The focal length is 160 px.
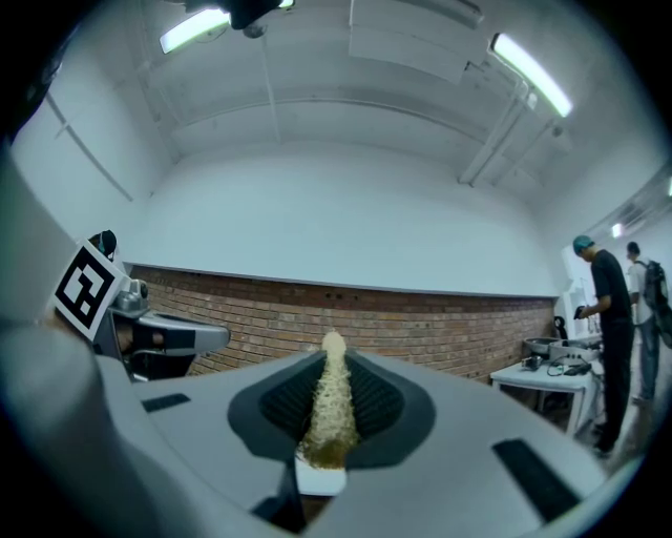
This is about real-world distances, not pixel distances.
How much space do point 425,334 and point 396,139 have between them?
201.5 cm

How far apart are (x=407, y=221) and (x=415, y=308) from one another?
26.56 inches

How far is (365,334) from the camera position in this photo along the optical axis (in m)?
0.99

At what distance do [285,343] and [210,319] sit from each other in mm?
588

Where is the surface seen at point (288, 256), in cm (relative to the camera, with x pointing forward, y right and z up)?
(99.7, -31.4, 9.2)

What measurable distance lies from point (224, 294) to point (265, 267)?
417 millimetres

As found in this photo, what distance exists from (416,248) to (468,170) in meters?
1.40

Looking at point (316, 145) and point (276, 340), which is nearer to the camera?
point (276, 340)

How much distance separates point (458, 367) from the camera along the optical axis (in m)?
0.92

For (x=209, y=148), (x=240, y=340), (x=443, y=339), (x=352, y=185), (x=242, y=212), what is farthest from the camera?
(x=209, y=148)

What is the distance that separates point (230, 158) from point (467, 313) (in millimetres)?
2816

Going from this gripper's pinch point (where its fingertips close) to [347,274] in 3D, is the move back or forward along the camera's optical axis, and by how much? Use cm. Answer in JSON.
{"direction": "forward", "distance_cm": 87.2}

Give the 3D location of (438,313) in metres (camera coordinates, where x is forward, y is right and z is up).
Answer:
(1.064, 0.770, -0.322)

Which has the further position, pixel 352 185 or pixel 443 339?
pixel 352 185

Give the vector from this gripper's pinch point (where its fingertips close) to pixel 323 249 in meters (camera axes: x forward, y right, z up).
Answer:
(0.924, -0.078, 0.195)

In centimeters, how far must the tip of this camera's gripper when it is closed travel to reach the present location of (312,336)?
94.2

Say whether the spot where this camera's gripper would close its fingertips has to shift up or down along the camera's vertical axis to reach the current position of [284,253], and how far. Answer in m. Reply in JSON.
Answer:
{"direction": "up", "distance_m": 0.167}

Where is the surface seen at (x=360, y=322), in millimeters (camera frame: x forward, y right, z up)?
(1017, 158, -337)

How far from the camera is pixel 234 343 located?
0.90 metres

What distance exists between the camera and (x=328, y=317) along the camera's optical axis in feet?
3.33

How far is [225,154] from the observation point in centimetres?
138.5

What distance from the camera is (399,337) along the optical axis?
99.1 cm

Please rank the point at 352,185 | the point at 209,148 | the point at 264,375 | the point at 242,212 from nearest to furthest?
the point at 264,375, the point at 242,212, the point at 352,185, the point at 209,148

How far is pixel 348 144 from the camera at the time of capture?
1.51 metres

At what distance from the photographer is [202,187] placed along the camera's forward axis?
1.21 metres

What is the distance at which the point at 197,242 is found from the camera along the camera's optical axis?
3.293 feet

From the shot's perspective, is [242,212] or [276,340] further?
[242,212]
